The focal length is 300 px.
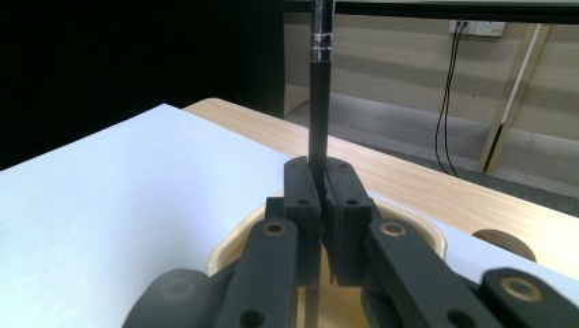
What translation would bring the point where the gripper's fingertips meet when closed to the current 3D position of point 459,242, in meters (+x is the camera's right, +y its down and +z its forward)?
(0.135, 0.060, 0.136)

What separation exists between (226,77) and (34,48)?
2.117 feet

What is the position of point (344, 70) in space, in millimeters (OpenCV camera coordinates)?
(279, -463, 1480)

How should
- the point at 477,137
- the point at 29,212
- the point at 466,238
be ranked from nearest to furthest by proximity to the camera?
1. the point at 466,238
2. the point at 29,212
3. the point at 477,137

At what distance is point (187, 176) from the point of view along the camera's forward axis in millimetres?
357

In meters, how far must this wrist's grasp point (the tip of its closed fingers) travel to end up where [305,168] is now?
0.006

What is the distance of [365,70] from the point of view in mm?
1409

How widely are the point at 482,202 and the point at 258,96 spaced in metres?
1.13

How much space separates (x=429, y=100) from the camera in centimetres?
129.2

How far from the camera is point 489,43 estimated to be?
3.480 feet

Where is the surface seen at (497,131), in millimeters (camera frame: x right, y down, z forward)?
(854, -128, 1204)

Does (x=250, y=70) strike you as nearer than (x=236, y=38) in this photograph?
No

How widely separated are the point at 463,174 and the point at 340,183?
147.5 cm

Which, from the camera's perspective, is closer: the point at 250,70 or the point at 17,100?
the point at 17,100

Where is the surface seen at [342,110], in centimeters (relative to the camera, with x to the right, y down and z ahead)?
(28.9, -28.9, 161.5)

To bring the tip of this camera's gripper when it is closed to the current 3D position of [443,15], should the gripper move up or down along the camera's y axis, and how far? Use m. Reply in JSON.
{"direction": "up", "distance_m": 0.402}

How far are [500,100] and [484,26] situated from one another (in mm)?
290

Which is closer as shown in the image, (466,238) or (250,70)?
(466,238)

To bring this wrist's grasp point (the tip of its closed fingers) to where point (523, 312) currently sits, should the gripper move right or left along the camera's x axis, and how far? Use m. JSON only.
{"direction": "right", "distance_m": 0.030}

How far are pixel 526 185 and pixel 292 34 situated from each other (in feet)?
4.25

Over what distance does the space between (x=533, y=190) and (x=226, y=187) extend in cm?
141.8

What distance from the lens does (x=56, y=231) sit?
11.81 inches

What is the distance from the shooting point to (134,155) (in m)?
0.41

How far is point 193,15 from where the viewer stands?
110.7 centimetres

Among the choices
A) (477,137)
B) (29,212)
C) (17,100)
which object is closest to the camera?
(29,212)

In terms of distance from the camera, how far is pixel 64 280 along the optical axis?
0.820 feet

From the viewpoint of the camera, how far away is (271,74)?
1290mm
